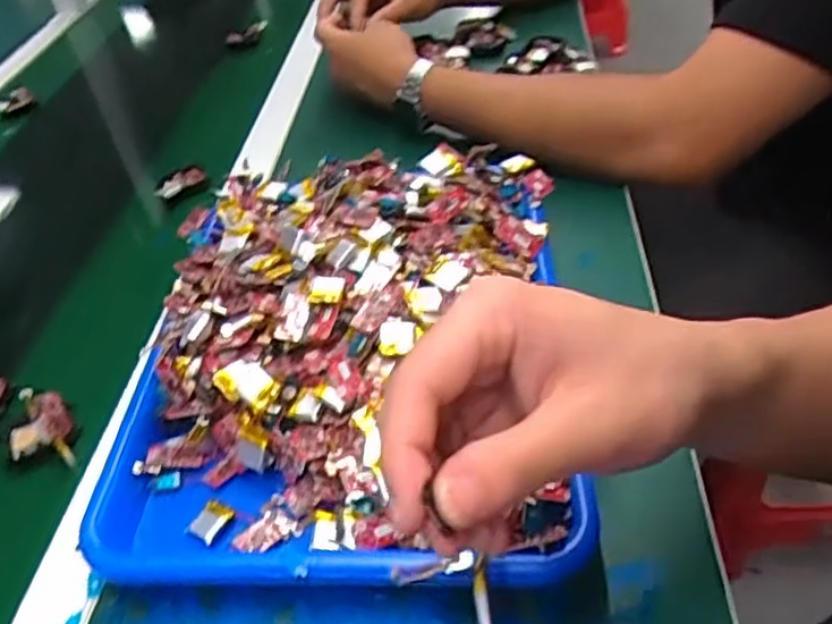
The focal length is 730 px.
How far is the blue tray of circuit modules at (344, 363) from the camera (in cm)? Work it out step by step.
Opposite edges: (79, 526), (598, 526)
True size ≈ 32.0 cm
Size in pixels = 598 - 79 = 519 px
Depth = focal length · true size / size in pixels = 730 · 32.0 / 519 = 45.0 cm
